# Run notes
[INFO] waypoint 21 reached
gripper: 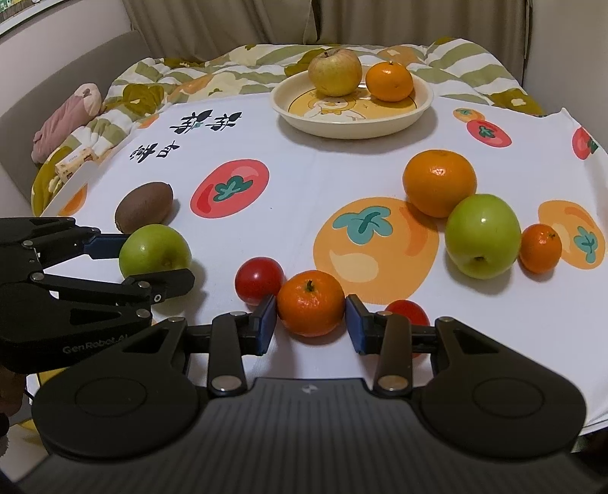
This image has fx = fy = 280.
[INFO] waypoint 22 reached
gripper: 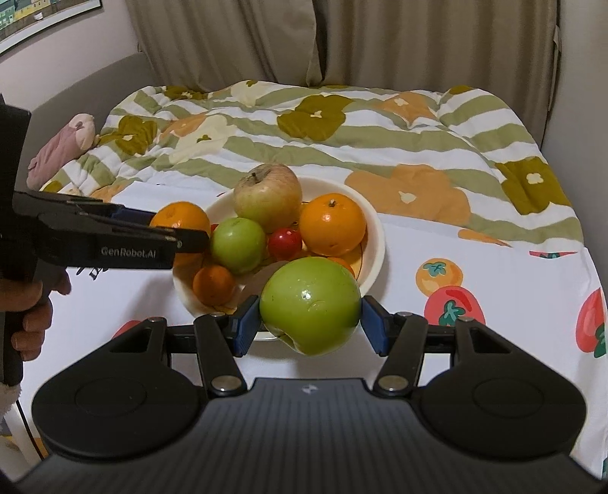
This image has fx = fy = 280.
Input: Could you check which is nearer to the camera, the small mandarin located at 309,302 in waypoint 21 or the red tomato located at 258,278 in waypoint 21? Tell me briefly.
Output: The small mandarin is closest.
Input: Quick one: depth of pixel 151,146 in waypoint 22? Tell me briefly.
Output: Pixel 151,146 in waypoint 22 sits about 992 millimetres away.
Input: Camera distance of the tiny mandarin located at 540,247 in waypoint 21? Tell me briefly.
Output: Approximately 148 millimetres.
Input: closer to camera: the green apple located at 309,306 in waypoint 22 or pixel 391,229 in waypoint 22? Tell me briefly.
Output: The green apple located at 309,306 in waypoint 22 is closest.
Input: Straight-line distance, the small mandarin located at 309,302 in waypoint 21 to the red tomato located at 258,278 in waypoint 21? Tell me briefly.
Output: I get 47 millimetres.
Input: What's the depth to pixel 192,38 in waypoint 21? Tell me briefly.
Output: Close to 1255 millimetres.
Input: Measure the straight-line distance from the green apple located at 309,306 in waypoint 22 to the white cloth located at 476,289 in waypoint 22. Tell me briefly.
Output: Estimated: 193 millimetres.
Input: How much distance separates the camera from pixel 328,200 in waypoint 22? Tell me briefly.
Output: The depth is 252 millimetres.
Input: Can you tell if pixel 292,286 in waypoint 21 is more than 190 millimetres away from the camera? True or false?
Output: False
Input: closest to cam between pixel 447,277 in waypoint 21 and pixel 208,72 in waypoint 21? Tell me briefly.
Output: The closer one is pixel 447,277 in waypoint 21.
